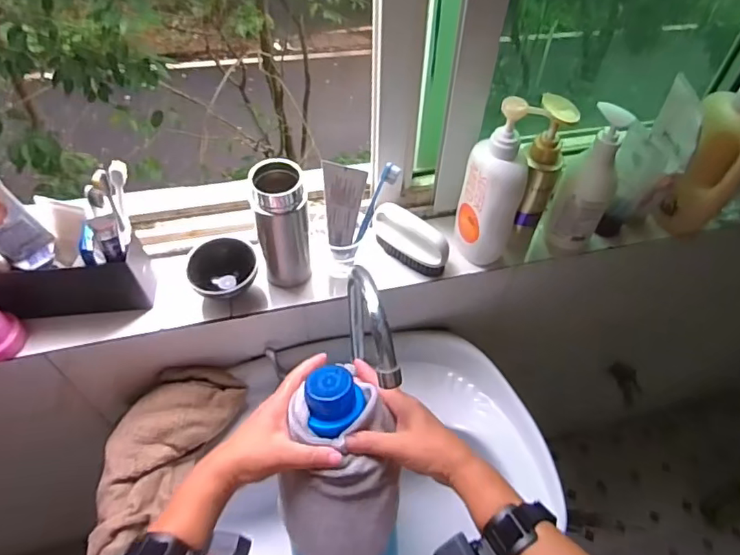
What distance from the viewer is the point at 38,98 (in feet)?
7.475

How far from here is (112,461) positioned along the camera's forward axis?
686 millimetres

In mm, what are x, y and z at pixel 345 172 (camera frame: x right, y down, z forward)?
(-26, -121, 592)

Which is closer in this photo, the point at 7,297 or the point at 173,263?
the point at 7,297

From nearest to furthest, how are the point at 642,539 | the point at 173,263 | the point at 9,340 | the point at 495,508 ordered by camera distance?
1. the point at 495,508
2. the point at 9,340
3. the point at 173,263
4. the point at 642,539

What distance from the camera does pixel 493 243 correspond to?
71.1cm

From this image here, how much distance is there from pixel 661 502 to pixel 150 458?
4.594 feet

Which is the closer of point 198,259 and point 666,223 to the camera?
point 198,259

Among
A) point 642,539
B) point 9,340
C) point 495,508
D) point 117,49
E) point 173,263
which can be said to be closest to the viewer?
point 495,508

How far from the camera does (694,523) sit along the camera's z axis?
1.443 meters

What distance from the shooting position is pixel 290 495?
1.788 ft

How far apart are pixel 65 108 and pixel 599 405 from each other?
2.486 meters

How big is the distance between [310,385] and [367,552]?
173 mm

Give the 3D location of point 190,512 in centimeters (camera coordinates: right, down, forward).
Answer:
(-15.2, 20.0, 48.6)

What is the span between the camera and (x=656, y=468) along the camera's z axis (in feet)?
4.998

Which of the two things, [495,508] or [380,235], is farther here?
[380,235]

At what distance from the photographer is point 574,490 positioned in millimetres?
1494

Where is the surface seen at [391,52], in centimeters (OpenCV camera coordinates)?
(2.5, -25.3, 57.3)

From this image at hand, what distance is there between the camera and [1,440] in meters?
1.570

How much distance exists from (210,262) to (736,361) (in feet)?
5.114

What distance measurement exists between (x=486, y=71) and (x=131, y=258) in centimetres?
46.3

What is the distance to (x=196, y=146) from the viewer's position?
8.826ft

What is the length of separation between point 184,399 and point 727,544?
1.502m
